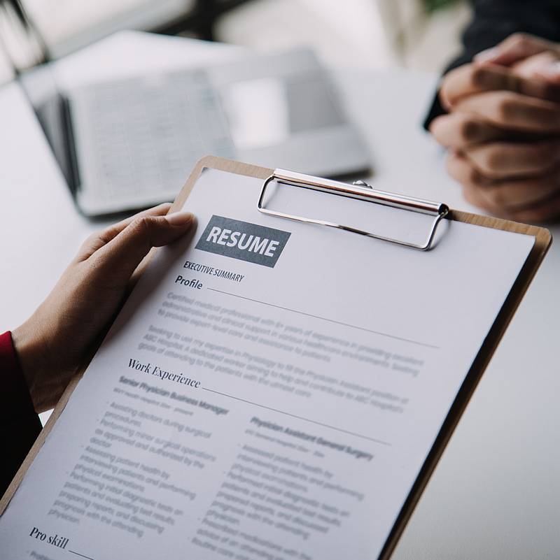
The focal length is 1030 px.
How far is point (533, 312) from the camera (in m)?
0.716
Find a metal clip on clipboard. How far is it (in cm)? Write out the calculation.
Location: (356, 194)
Edge pixels: (262, 184), (440, 221)
Size in the image = √((440 − 262)² + (221 − 184)²) = 182 px
Real size ≈ 9.6 cm
Depth = focal length × real size ÷ size in the image = 1030 × 9.6 ÷ 182 = 54.3 cm
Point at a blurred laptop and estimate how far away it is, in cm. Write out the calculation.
Location: (196, 125)
Edge pixels: (53, 147), (341, 108)
Size in the image = √((341 − 53)² + (147 − 108)²) = 291 px
Real size ≈ 24.2 cm
Depth = focal length × real size ÷ size in the image = 1030 × 24.2 ÷ 291 = 85.7 cm
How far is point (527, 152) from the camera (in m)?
0.757
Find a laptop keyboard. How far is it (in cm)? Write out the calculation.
Location: (147, 133)
Edge pixels: (77, 151), (224, 113)
Size in the image = √((224 − 77)² + (151 − 113)²) = 152 px
Real size ≈ 12.6 cm
Depth = focal length × real size ÷ size in the image = 1030 × 12.6 ÷ 152 = 85.4 cm
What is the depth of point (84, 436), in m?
0.532
